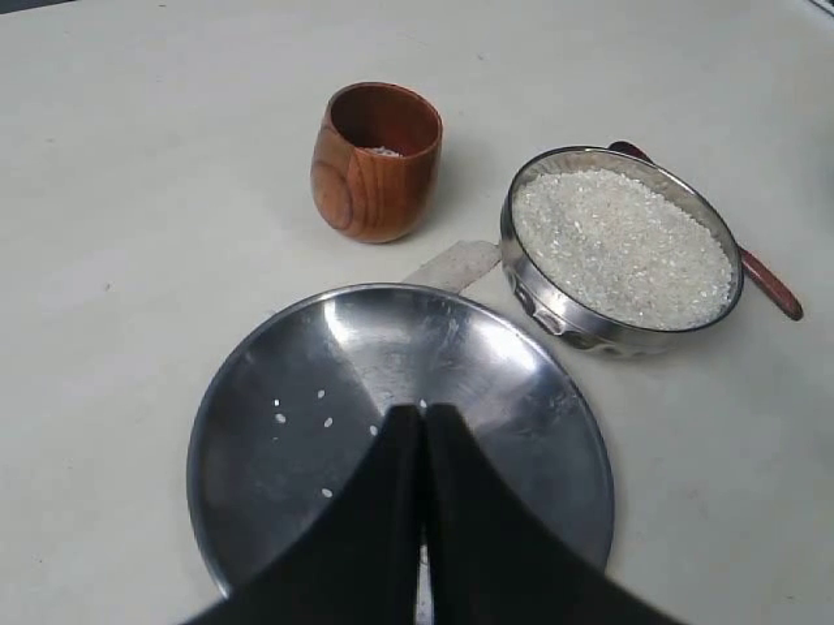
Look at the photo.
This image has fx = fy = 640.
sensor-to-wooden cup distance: 35.4 cm
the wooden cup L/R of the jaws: Left
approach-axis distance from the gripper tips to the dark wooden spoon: 31.9 cm
